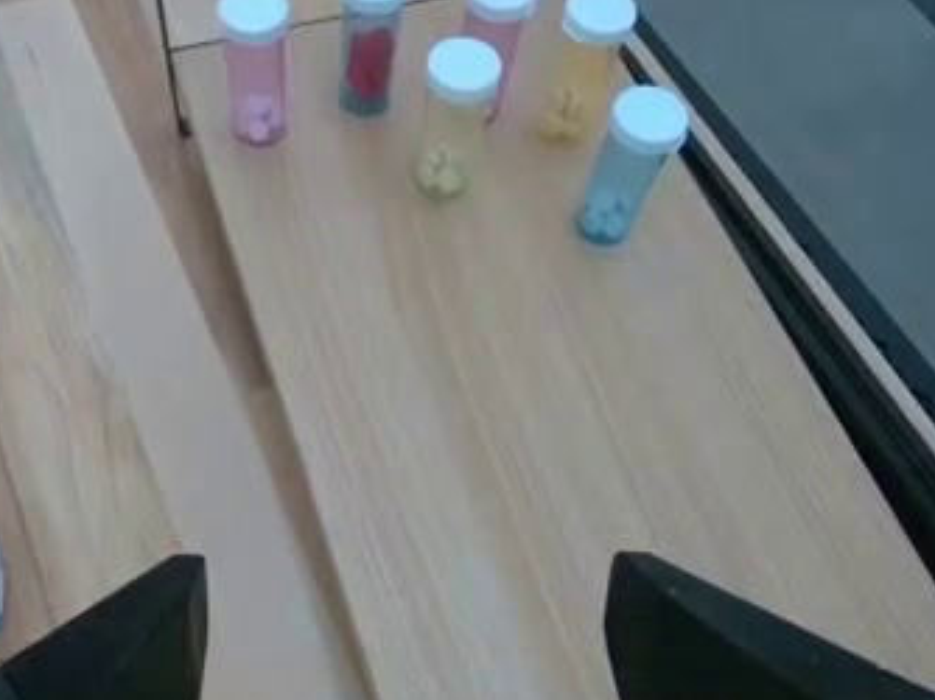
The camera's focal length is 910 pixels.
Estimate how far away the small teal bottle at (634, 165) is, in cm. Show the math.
Physical size: about 6.3 cm
Edges: (608, 245), (660, 88)
Apparent size = sqrt((660 - 608)^2 + (245 - 88)^2) = 165 px
Distance = focal length * physical size / apparent size = 910 * 6.3 / 165 = 34.7 cm
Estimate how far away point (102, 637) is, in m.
0.081
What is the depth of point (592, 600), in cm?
30.8
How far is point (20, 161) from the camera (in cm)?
43.9
